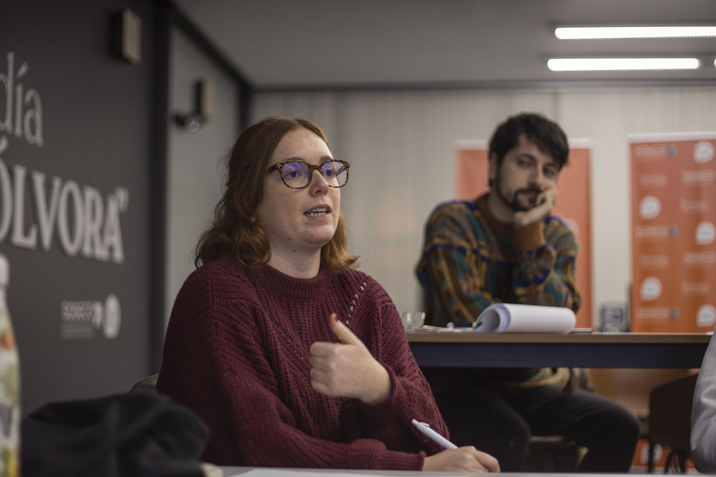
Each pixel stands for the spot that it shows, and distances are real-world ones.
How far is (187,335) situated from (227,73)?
16.9 ft

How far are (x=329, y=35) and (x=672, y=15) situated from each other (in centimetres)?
253

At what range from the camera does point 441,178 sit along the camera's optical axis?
6277 mm

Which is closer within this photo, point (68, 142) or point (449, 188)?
point (68, 142)

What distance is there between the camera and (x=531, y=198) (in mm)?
2586

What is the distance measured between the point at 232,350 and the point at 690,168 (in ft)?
17.6

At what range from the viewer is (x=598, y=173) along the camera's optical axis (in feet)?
20.0

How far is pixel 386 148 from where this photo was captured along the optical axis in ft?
20.9

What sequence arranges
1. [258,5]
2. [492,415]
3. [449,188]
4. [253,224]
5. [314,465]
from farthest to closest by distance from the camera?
[449,188] > [258,5] > [492,415] > [253,224] > [314,465]

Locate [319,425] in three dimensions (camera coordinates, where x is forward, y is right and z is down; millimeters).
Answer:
(1281, -73, 353)

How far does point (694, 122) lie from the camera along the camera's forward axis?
609 centimetres

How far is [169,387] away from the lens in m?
1.25

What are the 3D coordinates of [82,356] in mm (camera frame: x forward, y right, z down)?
(3637, -1478, 635)

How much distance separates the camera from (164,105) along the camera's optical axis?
15.0ft

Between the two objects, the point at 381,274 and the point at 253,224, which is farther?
the point at 381,274

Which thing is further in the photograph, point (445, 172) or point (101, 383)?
point (445, 172)

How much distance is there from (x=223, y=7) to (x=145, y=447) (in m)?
4.69

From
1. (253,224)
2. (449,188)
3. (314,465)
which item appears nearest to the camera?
(314,465)

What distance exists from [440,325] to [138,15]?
10.0 ft

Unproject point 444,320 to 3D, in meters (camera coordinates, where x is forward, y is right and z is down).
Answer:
(2.49, 0.32, 0.30)

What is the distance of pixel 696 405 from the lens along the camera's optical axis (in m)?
1.25

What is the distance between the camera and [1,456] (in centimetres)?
49

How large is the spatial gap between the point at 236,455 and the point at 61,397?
2.67m
